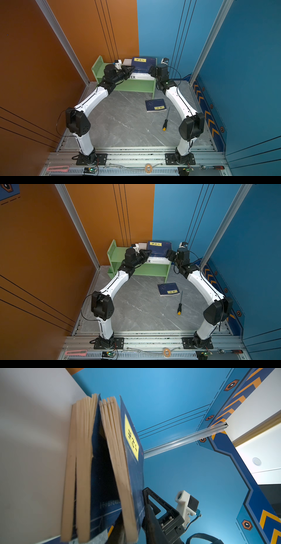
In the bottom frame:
What left-right and up-down translation of the end effector aligns it with the labelled book near (120, 453), leaving depth alone? Reply in plain English.
To center the labelled book near (120, 453) on the tool axis, the gripper moves 1.3 centimetres left and 5.1 centimetres up.

What's the approach-axis offset to the labelled book near (120, 453) from the fingertips? Reply in plain English.
The forward offset of the labelled book near (120, 453) from the gripper's fingertips along the approach axis is 1.4 centimetres.

